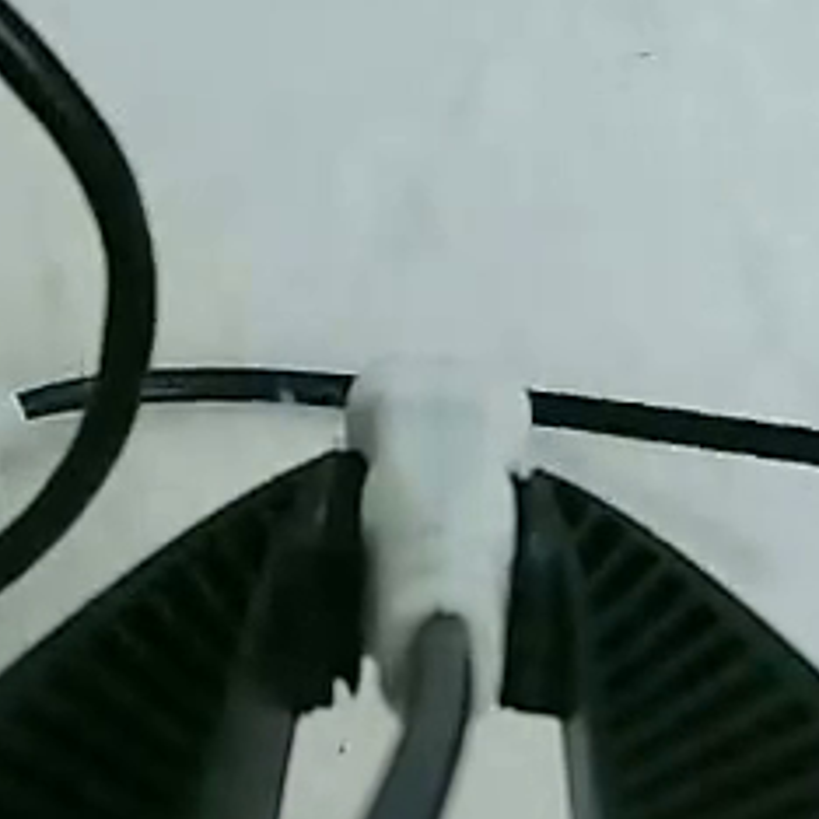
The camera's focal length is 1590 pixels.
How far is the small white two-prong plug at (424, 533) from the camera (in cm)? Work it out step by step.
Real span ≈ 1.2 cm
Opposite edges: (365, 533), (512, 533)
Apparent span = 512 - 365 = 147 px
Distance from the camera = focal length * real span / apparent span = 1590 * 1.2 / 147 = 13.0 cm
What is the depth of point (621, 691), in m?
0.106
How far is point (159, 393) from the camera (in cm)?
24.4
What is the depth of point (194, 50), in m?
0.269
